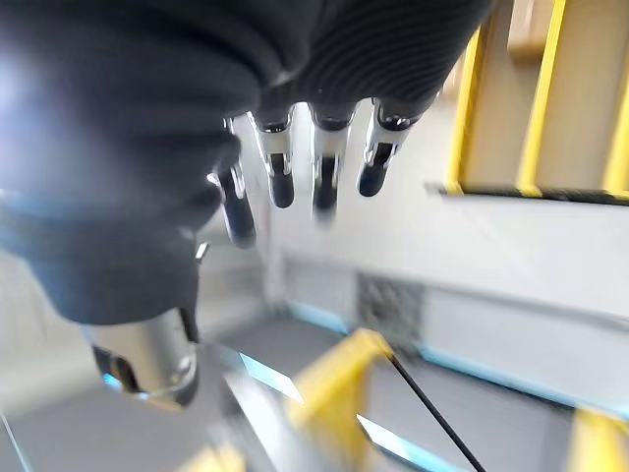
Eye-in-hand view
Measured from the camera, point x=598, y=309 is 1.64 metres away.
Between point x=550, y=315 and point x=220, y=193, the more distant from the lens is point x=550, y=315.
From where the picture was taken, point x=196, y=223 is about 0.06 metres away.
